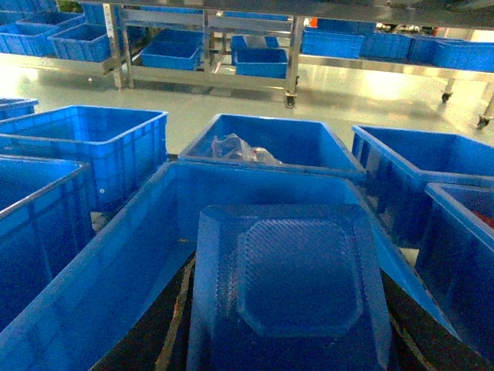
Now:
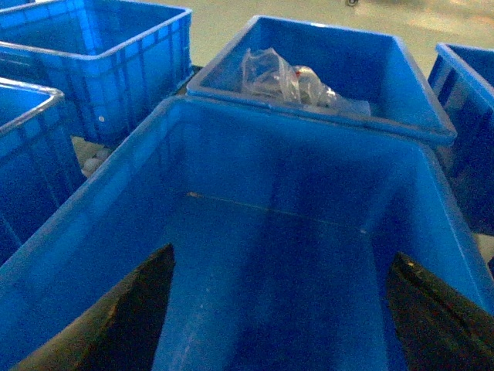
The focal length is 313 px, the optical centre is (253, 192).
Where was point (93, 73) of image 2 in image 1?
[101, 154]
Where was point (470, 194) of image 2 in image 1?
[392, 221]
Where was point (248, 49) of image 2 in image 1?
[215, 136]
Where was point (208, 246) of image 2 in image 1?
hidden
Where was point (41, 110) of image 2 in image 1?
[74, 173]
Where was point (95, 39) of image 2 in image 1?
[84, 137]
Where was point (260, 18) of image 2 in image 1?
[221, 115]
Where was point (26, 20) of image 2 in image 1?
[34, 124]
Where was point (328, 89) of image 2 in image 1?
[279, 162]
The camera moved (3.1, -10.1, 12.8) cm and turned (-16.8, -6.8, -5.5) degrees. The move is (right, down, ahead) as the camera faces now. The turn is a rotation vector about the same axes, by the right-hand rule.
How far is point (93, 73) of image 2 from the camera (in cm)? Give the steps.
Same point in image 1: (101, 154)
Lens distortion: small
Corrected for the turn = (101, 154) rotated by (16.8, 6.8, 5.5) degrees = (143, 45)
Disparity in x = 143 - 93 = 50 px
Pixels from centre = 143 - 253 = -110 px
Depth = (focal length · move right - pixels from centre · move ahead) / disparity = (313 · 3.1 - (-110) · 12.8) / 50 = (970.3 - (-1408)) / 50 = 2378.3 / 50 = 47.6 cm
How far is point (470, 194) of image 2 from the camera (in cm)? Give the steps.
Same point in image 1: (392, 221)
Lens distortion: small
Corrected for the turn = (392, 221) rotated by (16.8, 6.8, 5.5) degrees = (442, 143)
Disparity in y = 143 - 194 = -51 px
Pixels from centre = 143 - 192 = -49 px
Depth = (focal length · move down - pixels from centre · move ahead) / disparity = (313 · (-10.1) - (-49) · 12.8) / (-51) = (-3161.3 - (-627.2)) / (-51) = -2534.1 / (-51) = 49.7 cm
